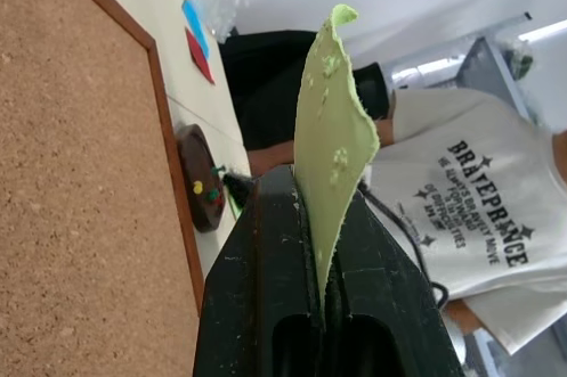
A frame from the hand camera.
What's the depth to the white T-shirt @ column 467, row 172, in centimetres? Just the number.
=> 86.2
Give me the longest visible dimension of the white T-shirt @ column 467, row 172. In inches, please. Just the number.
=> 20.2
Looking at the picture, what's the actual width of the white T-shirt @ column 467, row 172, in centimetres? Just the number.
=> 30.6
